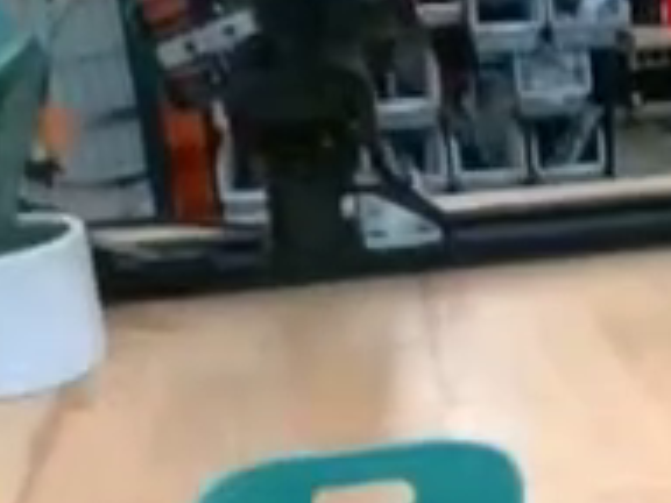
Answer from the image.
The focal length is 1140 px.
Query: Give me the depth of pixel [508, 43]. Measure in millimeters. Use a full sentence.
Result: From where the picture was taken, pixel [508, 43] is about 2212 mm away.
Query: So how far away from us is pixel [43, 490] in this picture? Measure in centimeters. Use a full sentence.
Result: From the lens, pixel [43, 490] is about 51.0 cm away.
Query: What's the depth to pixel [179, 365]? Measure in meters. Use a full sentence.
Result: From the lens, pixel [179, 365] is about 0.634 m away.
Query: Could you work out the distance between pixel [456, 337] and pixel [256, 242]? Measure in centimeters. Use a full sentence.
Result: Pixel [456, 337] and pixel [256, 242] sit about 19.0 cm from each other.
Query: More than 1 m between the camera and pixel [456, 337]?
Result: No.
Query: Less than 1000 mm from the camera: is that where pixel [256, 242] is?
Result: Yes.
